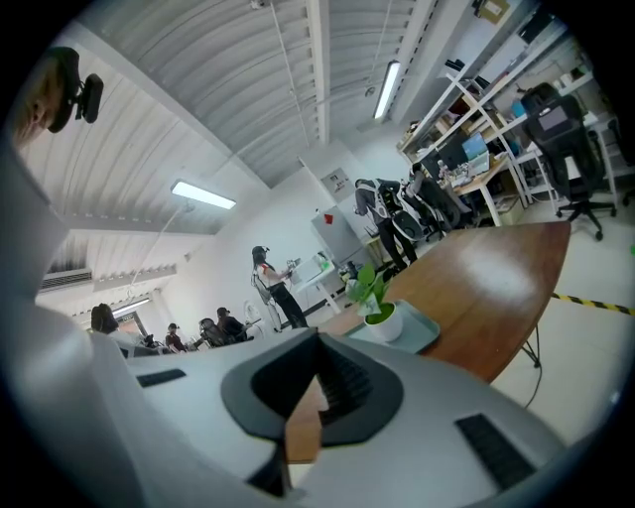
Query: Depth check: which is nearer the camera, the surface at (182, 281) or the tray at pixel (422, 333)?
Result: the tray at pixel (422, 333)
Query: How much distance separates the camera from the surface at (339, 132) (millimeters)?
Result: around 2794 mm
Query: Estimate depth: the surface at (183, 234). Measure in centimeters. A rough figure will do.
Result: around 232 cm
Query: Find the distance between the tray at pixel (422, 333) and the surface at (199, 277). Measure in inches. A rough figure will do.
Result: around 169 in
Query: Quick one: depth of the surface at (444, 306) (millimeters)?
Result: around 341 mm
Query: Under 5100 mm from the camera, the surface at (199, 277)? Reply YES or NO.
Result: YES
